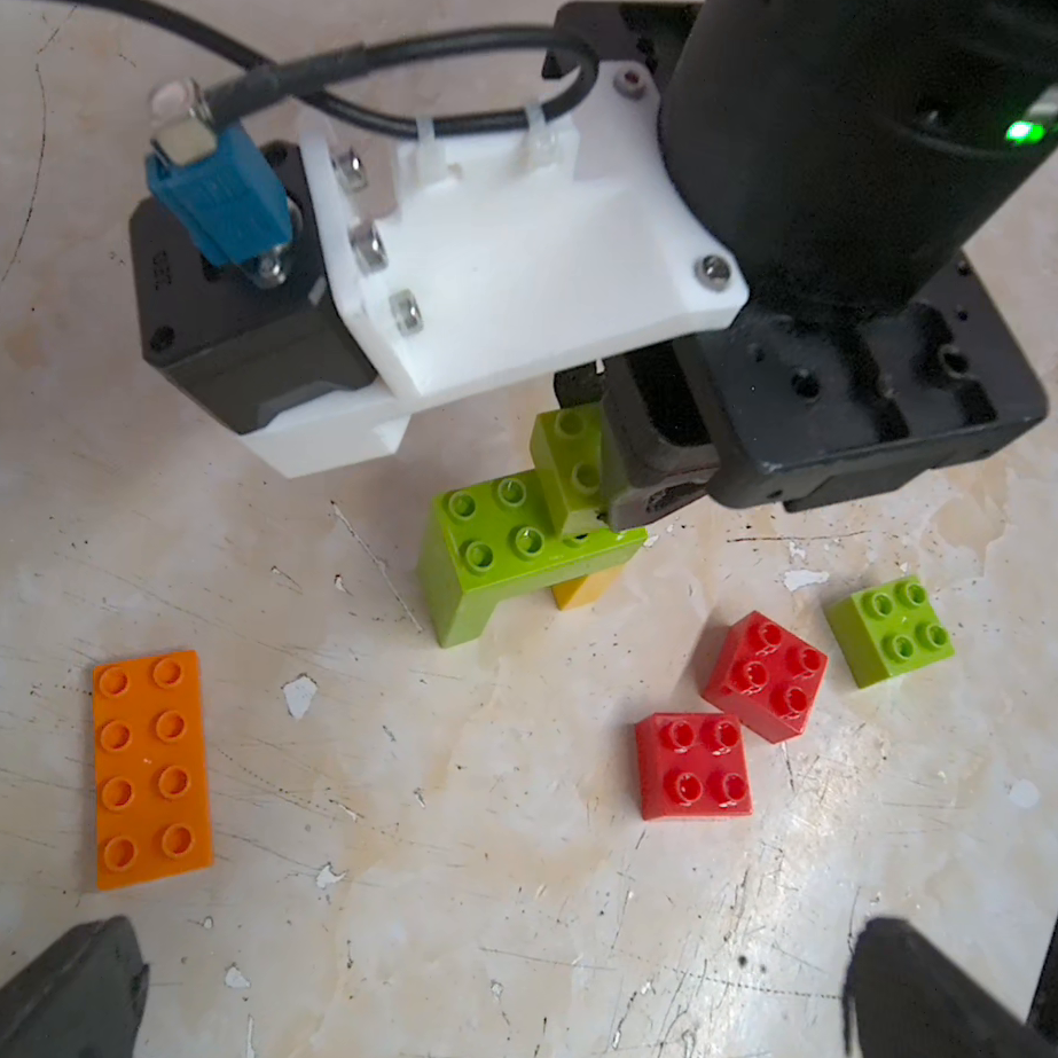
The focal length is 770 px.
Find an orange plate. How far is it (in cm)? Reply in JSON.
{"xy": [154, 786], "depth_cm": 23.6}
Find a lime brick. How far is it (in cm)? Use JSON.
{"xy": [887, 629], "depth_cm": 29.1}
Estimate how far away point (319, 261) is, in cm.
11.9
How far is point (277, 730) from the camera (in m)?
0.258
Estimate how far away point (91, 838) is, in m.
0.237
